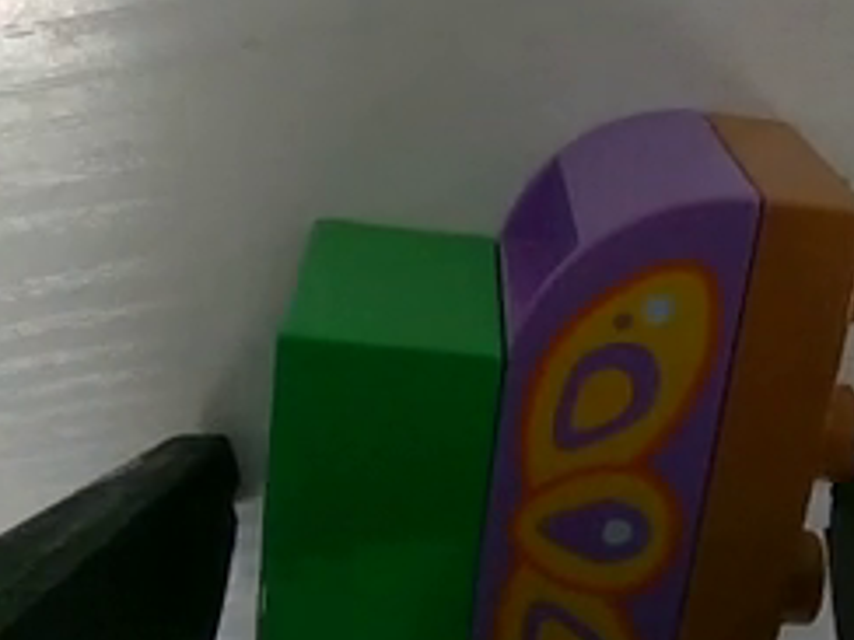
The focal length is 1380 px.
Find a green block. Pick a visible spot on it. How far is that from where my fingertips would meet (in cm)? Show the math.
Where the fingertips would meet: pixel (521, 481), depth: about 14.9 cm
Green block: pixel (386, 351), depth: about 11.4 cm
Forward = object depth - fingertip depth = 11.4 - 14.9 = -3.5 cm
Right of the fingertips: about -1.0 cm
Down from the fingertips: about -1.5 cm
Distance = sqrt(forward^2 + right^2 + down^2) = sqrt((-3.5)^2 + (-1.0)^2 + (-1.5)^2) = 3.9 cm
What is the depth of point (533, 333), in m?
0.115
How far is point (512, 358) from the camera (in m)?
0.115
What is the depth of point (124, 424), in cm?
14.9
